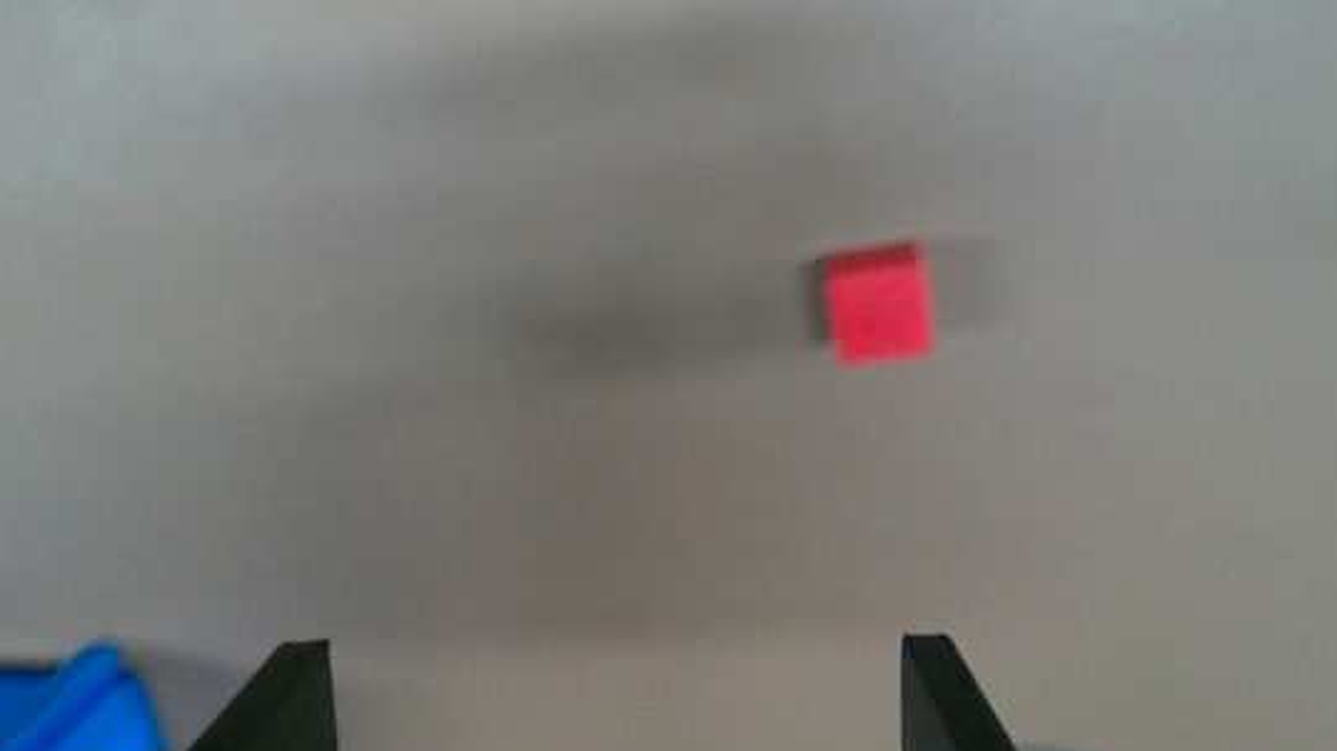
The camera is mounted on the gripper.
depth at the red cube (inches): 14.0
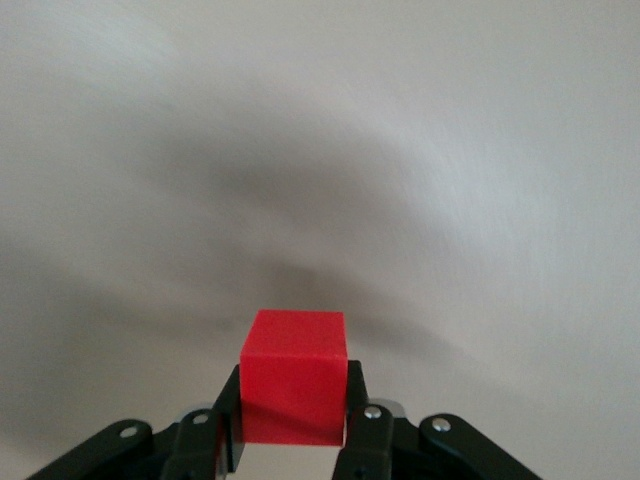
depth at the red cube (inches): 4.9
